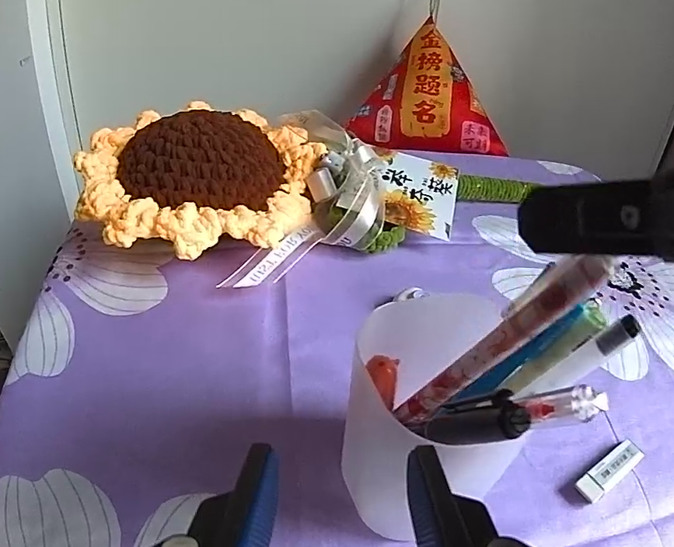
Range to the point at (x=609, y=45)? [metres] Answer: roughly 0.649 m
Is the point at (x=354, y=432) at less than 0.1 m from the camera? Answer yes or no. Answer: no
